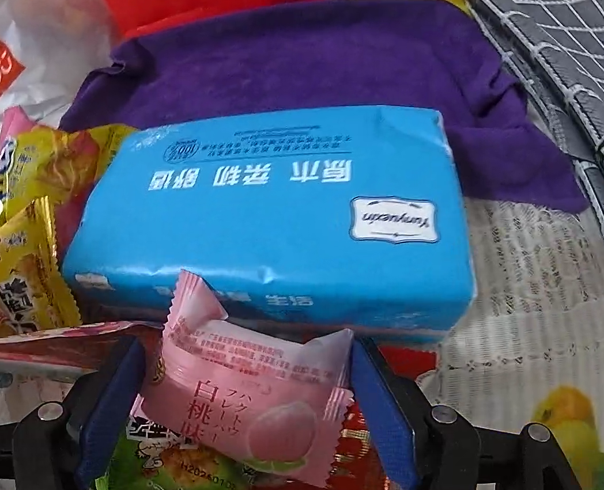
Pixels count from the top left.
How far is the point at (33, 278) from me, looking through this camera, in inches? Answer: 4.5
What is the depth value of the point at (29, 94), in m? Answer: 0.305
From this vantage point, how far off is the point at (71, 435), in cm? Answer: 5.7
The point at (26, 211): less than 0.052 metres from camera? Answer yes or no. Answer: no
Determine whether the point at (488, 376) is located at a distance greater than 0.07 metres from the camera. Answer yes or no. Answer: yes
